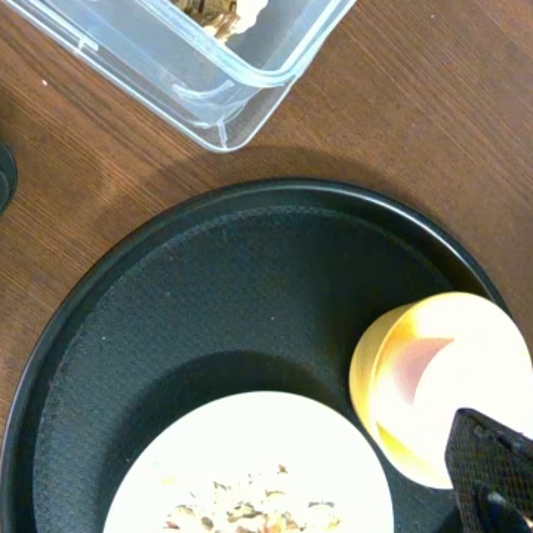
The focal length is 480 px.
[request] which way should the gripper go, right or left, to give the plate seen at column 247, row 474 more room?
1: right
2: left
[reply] 2: left
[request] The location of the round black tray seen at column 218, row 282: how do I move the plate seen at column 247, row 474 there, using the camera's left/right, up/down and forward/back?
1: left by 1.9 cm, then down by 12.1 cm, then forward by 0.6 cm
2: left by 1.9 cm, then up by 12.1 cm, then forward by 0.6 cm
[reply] 2: left by 1.9 cm, then up by 12.1 cm, then forward by 0.6 cm
